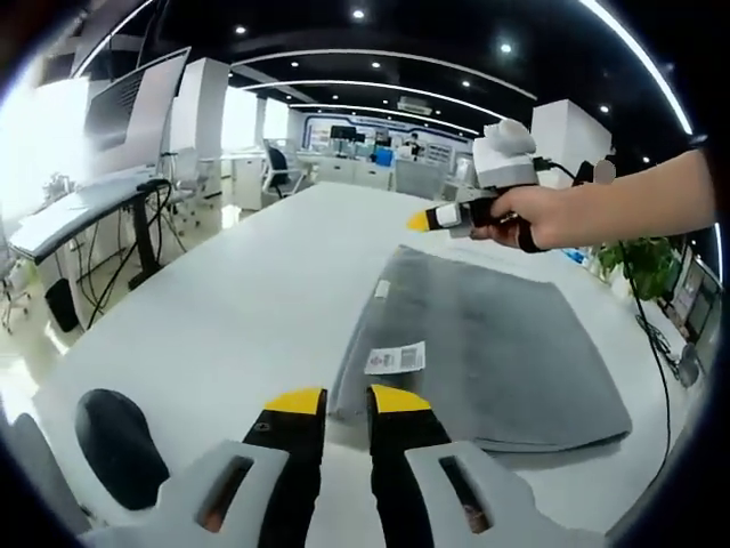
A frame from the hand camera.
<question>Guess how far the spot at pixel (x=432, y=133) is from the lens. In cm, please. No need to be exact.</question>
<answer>540 cm</answer>
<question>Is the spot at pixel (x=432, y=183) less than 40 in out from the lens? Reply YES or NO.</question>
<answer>NO</answer>
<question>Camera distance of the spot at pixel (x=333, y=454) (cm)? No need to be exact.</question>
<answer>13 cm</answer>
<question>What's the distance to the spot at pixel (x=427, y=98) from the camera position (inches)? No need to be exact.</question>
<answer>182 in</answer>
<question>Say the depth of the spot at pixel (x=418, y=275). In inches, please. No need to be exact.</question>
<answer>14 in</answer>
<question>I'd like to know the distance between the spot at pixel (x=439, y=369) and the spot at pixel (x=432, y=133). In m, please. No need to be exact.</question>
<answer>6.81 m</answer>
